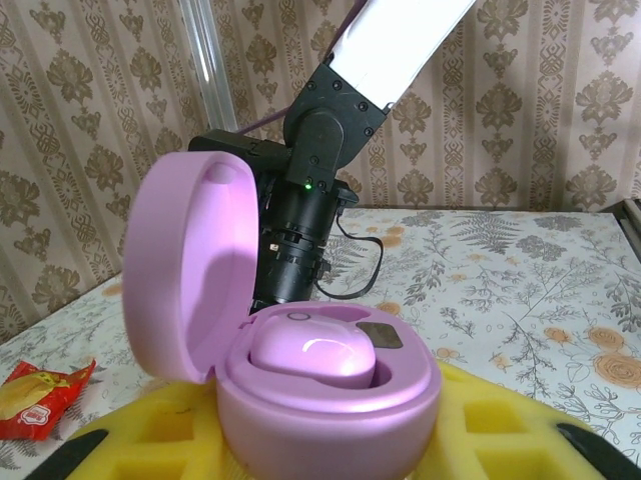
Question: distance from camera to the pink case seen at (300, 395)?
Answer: About 0.054 m.

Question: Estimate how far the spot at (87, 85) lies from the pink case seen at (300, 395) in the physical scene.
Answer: About 0.684 m.

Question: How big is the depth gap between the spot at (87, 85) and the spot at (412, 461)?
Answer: About 0.522 m.

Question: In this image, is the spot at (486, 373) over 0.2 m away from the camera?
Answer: Yes.

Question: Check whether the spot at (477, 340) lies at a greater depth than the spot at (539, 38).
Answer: No.

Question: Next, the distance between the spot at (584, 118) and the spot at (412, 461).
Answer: About 0.681 m.

